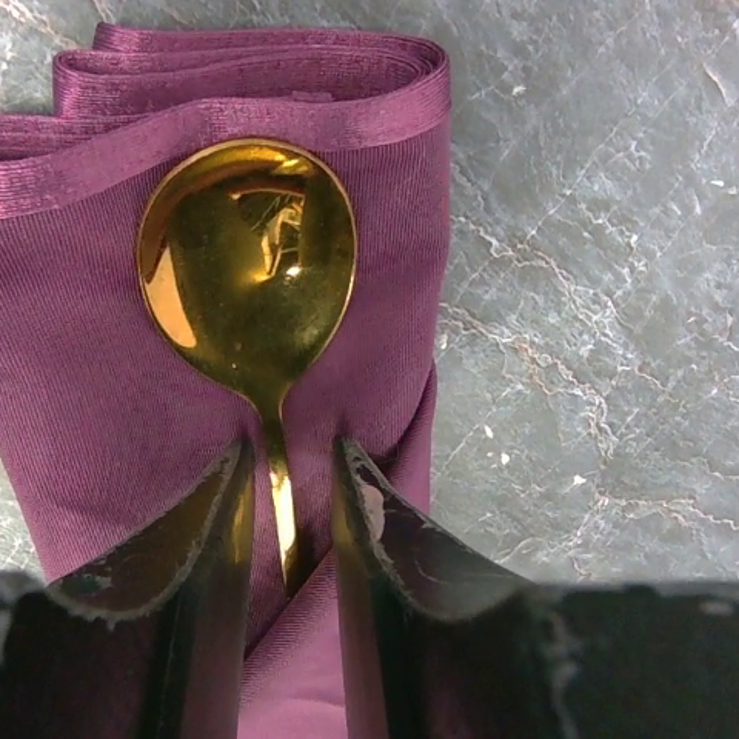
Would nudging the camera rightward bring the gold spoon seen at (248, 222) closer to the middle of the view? no
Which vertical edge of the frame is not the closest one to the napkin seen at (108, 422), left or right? right
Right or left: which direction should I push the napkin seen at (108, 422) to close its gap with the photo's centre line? right
